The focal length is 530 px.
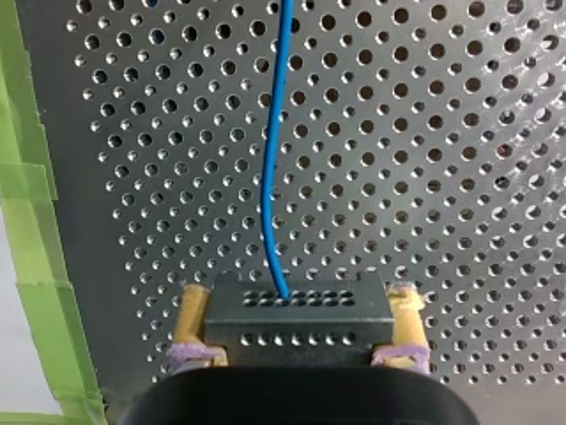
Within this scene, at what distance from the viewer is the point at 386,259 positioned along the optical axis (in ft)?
1.147

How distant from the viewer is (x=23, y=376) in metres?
0.419

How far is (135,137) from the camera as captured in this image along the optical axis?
32.8cm

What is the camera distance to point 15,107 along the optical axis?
332mm

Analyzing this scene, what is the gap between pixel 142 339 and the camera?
397 millimetres

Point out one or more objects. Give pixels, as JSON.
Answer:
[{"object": "connector", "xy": [298, 307]}]

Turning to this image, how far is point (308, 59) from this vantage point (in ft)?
0.965

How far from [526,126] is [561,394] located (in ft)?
0.660

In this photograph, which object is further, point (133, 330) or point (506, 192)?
point (133, 330)

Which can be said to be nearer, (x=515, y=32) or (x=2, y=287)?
(x=515, y=32)

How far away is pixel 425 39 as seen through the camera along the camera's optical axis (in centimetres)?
28.1

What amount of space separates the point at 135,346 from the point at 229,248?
0.114 m

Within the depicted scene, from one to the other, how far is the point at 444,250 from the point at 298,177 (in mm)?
106

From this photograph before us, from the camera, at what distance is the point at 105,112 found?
12.81 inches

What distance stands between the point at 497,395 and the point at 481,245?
0.402 feet

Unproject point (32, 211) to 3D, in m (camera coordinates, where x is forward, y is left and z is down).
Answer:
(0.360, 0.166, 0.000)

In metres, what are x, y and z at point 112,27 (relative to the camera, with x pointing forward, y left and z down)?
(0.304, 0.095, -0.103)
